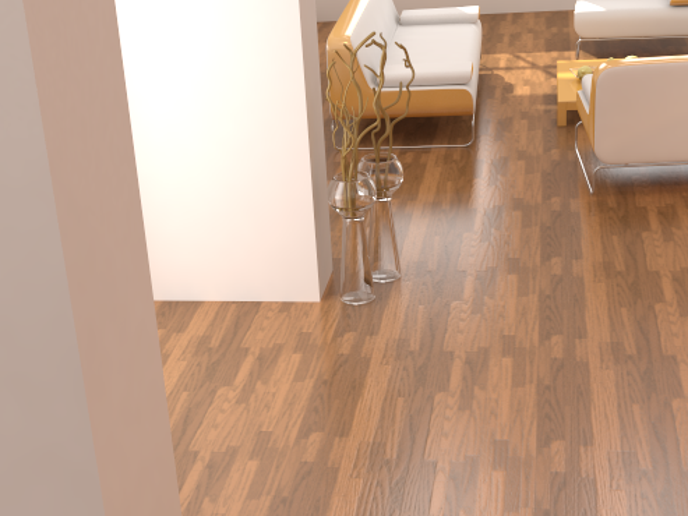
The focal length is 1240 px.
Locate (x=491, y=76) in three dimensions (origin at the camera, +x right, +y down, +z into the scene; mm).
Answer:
(1005, -1244, 8674)

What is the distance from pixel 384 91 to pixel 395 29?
1558 millimetres

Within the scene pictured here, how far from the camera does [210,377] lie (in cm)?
467

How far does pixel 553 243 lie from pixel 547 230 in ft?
0.53

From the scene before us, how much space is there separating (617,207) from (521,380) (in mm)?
1869

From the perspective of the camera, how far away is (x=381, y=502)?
12.5 feet

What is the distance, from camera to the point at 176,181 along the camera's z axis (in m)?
5.16

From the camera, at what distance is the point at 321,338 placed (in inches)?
194

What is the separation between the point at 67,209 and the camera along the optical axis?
245 cm

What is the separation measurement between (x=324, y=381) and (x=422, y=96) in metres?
2.91

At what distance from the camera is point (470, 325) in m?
4.97

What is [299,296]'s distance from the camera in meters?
5.27

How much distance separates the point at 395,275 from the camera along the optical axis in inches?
214

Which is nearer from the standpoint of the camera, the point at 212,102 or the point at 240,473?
the point at 240,473

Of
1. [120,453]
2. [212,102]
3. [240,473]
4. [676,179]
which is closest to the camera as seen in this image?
[120,453]

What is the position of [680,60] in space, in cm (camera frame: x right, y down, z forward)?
(156, -92, 600)

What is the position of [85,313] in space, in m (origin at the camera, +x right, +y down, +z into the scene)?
(-0.54, 0.11, 2.54)

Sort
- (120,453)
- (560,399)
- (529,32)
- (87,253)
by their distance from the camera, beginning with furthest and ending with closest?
(529,32), (560,399), (120,453), (87,253)

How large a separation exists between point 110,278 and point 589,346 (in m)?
2.51

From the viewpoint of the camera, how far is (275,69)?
492cm

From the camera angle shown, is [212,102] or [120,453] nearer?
[120,453]

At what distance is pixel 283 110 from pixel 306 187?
33 cm

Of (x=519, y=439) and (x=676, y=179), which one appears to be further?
(x=676, y=179)
